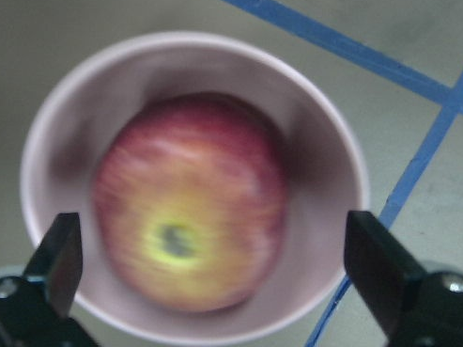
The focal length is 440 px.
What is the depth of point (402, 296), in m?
0.107
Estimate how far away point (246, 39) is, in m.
0.203
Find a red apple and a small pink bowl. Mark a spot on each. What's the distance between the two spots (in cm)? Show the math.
Red apple: pixel (189, 186), depth ≈ 16.2 cm
Small pink bowl: pixel (141, 70), depth ≈ 19.6 cm
Gap in the image plane ≈ 5.1 cm
Depth gap = 19.6 - 16.2 = 3.4 cm
Total distance = √(gap in the image plane² + depth gap²) = √(5.1² + 3.4²) = 6.1 cm
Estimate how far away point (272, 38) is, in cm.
20.5
